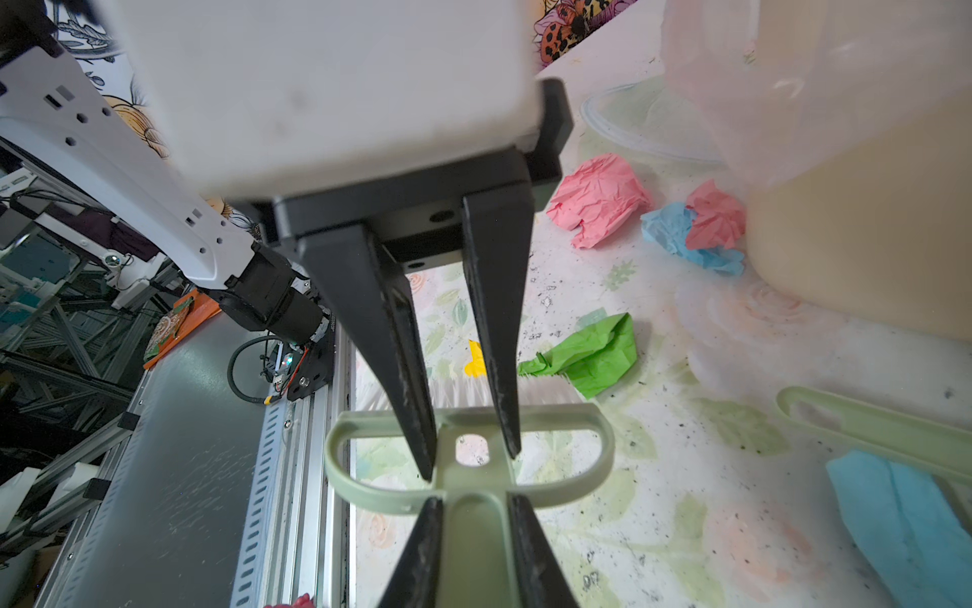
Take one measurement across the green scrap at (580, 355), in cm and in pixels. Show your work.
Actual span ≈ 5.1 cm
Edge pixels: (570, 336), (600, 391)
Span in the image = √((600 − 570)² + (391 − 336)²) = 63 px
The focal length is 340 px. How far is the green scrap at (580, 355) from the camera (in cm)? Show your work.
Distance from the camera = focal length × actual span ÷ span in the image = 340 × 5.1 ÷ 63 = 27.5 cm
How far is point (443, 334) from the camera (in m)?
0.380
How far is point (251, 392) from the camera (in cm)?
50.8
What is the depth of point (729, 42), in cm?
13.1
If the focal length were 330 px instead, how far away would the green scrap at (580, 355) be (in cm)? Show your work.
Distance from the camera = focal length × actual span ÷ span in the image = 330 × 5.1 ÷ 63 = 26.7 cm
